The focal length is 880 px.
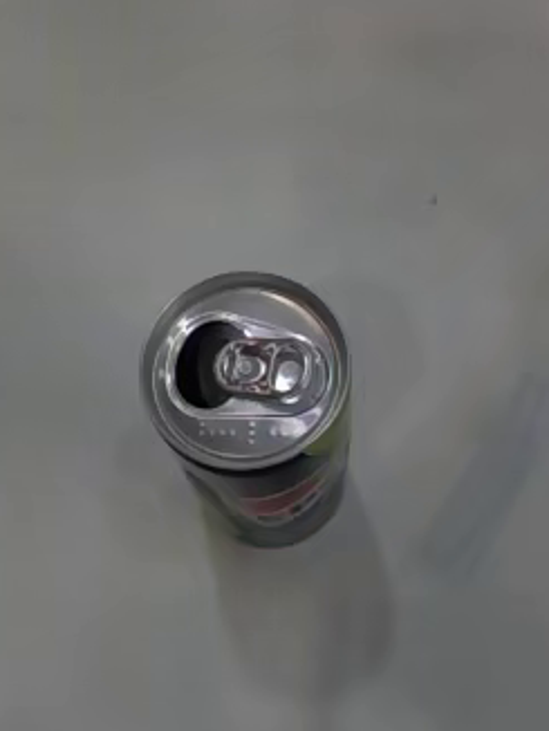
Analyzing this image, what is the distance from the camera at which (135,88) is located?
1.252 ft

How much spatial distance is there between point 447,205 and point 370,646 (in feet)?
0.56

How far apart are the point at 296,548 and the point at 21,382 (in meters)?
0.12

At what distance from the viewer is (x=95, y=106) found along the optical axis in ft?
1.24

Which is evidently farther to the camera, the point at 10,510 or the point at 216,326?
the point at 10,510

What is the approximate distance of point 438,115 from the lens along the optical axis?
0.37m

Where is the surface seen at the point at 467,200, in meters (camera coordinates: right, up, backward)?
(0.077, 0.066, -0.351)

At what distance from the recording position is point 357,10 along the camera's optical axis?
1.281ft

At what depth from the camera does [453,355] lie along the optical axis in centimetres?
32.6

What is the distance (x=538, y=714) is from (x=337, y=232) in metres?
0.18

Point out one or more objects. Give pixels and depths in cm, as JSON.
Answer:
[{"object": "can", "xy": [247, 400], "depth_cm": 21.4}]

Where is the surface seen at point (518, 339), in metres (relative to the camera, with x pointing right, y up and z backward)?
(0.090, 0.010, -0.327)

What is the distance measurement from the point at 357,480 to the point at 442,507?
0.099 ft

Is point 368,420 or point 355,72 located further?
point 355,72

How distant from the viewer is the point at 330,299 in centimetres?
33.8

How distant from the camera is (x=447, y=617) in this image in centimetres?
29.3

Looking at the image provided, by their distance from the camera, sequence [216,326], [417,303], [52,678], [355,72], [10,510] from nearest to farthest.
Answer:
[216,326] → [52,678] → [10,510] → [417,303] → [355,72]

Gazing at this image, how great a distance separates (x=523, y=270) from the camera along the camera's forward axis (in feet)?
1.11
